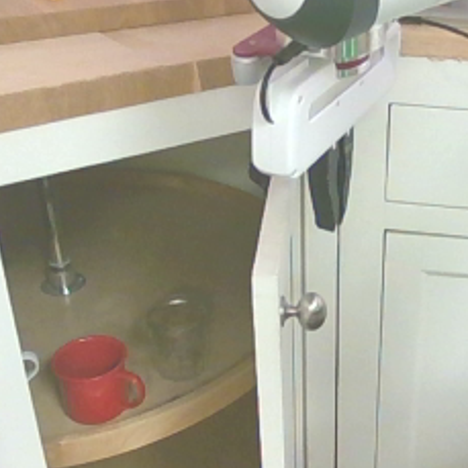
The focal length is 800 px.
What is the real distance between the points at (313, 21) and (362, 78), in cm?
21.5
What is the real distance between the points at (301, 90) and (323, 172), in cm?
11.5
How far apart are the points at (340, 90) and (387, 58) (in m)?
0.085
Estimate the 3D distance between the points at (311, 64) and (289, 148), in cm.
6.7
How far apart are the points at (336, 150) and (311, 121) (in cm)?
7.2
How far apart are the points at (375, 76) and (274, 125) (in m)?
0.147
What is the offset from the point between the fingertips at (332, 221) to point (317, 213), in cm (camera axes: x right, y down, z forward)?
-1.2, -0.7, -1.3
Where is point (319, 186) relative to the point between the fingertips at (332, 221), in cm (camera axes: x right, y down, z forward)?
-1.0, -3.0, -3.7
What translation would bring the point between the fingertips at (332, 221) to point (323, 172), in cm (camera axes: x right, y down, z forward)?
-0.6, -4.1, -5.1
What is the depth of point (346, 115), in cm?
65.3
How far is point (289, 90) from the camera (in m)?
0.564
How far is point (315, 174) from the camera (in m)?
0.681
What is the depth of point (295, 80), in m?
0.569
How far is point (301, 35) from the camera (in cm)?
46.9
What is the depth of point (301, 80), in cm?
57.3
